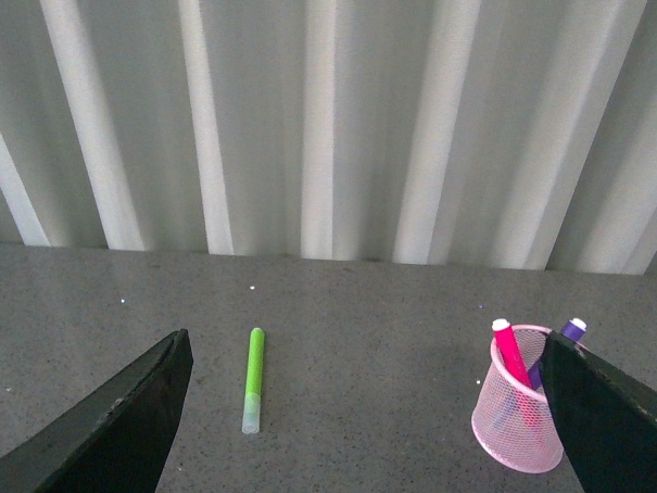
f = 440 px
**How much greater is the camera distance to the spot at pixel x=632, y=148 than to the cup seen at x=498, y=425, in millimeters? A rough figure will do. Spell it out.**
Two hundred twenty-one millimetres.

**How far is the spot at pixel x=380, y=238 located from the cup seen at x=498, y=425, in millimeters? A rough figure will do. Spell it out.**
Three hundred seventy-one millimetres.

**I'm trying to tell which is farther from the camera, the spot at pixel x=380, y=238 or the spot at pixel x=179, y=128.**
The spot at pixel x=380, y=238.

